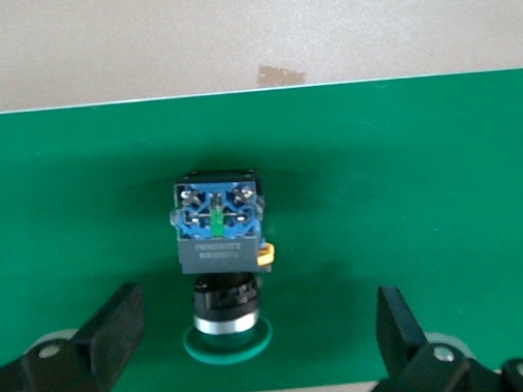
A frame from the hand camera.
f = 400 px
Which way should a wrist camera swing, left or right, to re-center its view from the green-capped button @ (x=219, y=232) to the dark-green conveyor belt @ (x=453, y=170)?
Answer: right
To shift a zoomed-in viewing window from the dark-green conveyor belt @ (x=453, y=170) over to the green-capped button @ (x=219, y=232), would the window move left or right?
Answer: left
